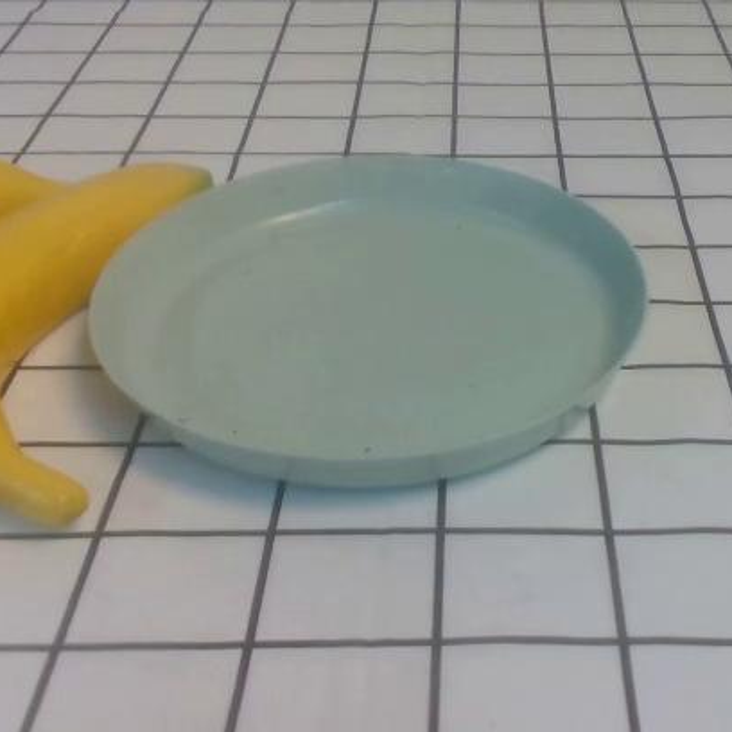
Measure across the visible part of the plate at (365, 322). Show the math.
Physical size ≈ 18.4 cm
Edge pixels: (90, 321), (641, 321)
Apparent size = 641 − 90 = 551 px
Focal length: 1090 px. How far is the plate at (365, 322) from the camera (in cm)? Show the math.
Depth = focal length × physical size ÷ apparent size = 1090 × 18.4 ÷ 551 = 36.4 cm
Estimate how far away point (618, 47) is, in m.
0.62
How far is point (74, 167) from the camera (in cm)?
49.0
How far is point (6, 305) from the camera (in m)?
0.36
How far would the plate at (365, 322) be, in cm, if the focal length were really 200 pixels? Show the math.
Depth = focal length × physical size ÷ apparent size = 200 × 18.4 ÷ 551 = 6.7 cm
